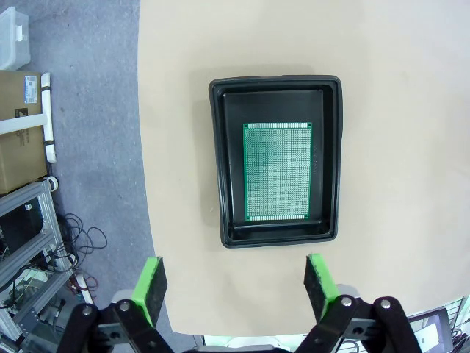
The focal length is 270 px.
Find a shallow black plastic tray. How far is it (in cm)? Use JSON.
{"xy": [242, 101], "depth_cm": 28.7}
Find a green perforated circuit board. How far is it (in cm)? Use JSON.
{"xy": [276, 147], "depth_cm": 30.1}
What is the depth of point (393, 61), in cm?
26.6
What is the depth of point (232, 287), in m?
0.36
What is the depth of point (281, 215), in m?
0.33
